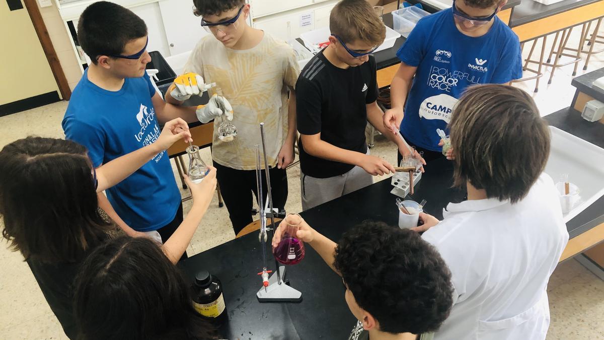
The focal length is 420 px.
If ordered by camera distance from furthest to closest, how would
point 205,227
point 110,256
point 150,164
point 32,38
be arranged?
point 32,38
point 205,227
point 150,164
point 110,256

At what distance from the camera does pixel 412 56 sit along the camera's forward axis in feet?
6.34

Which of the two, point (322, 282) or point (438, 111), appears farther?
point (438, 111)

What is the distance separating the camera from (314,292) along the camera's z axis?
4.72ft

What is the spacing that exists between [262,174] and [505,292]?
4.16 ft

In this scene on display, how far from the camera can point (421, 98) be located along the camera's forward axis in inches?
78.9

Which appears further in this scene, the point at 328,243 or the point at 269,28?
the point at 269,28

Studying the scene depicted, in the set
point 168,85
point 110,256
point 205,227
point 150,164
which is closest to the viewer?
point 110,256

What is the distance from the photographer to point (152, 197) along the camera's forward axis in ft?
5.76

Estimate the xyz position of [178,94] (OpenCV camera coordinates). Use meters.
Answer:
(-0.51, -0.32, 1.74)

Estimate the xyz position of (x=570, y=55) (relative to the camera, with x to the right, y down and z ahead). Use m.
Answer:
(2.78, -1.19, 4.32)

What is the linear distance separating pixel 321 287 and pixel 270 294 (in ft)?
0.59

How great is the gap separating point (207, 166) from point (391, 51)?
1.98m

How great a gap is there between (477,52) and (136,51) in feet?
4.56

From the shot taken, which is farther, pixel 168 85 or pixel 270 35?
pixel 168 85

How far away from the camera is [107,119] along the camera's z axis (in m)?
1.48

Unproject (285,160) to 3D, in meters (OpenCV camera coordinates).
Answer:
(-0.08, -0.05, 1.97)

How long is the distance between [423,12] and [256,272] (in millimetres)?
2592

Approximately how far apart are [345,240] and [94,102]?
3.39 ft

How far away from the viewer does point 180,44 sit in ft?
13.1

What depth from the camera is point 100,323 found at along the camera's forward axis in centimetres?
86

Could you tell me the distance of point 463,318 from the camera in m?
1.19

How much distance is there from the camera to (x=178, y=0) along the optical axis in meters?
3.78
